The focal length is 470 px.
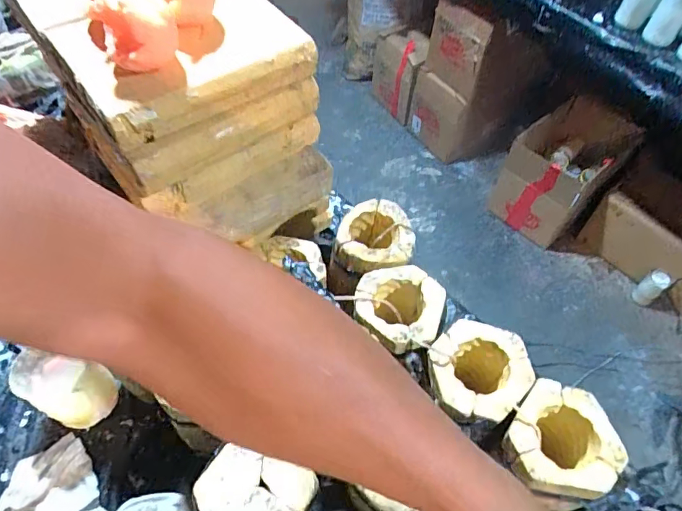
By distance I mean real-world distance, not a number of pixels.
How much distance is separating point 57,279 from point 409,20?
2.305 metres

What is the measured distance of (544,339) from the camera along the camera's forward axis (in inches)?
54.78

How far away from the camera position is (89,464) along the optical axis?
0.500m

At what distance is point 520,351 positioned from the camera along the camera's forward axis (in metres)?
0.444

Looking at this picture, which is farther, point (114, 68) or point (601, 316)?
point (601, 316)

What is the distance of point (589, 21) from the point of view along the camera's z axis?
1.234m

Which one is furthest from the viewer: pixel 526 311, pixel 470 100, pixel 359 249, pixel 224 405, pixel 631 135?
pixel 470 100

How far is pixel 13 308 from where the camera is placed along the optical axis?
18.4 centimetres

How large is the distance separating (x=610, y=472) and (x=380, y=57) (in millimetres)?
1939

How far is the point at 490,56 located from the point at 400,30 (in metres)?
0.570

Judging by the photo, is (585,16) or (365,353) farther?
(585,16)

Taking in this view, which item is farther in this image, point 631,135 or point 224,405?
point 631,135

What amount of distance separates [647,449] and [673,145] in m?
0.816

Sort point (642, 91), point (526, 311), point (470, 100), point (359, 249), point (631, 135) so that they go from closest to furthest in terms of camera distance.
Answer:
point (359, 249)
point (642, 91)
point (526, 311)
point (631, 135)
point (470, 100)

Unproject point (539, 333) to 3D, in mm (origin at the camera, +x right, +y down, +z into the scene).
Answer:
(589, 230, 1406)

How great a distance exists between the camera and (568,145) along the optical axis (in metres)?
1.650

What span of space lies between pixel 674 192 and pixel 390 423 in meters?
1.568

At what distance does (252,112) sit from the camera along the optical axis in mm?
464

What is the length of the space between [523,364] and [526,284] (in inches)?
45.99

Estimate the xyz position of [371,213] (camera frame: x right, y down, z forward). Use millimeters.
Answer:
(35, -48, 542)

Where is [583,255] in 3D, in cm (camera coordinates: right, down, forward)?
(84.8, -0.1, 165.7)

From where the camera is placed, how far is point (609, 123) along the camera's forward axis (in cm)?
159.6

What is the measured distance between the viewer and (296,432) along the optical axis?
0.785 ft
